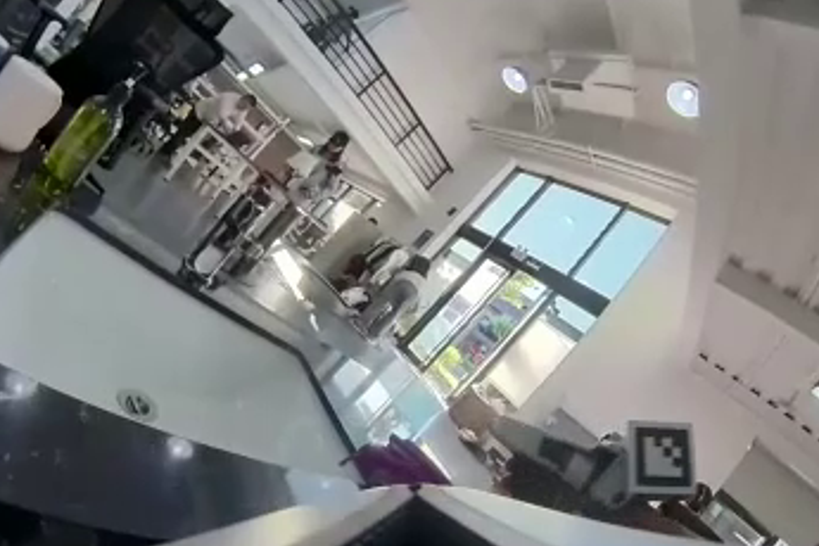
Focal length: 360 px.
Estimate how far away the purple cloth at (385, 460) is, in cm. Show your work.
True span ≈ 10.8 cm
Opposite edges: (352, 460), (433, 460)
Apparent span = 433 - 352 = 81 px
Distance from the camera = focal length * true span / apparent span = 360 * 10.8 / 81 = 48.0 cm
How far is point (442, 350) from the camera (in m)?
5.143
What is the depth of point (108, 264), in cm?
36.5
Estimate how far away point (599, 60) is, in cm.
387.5
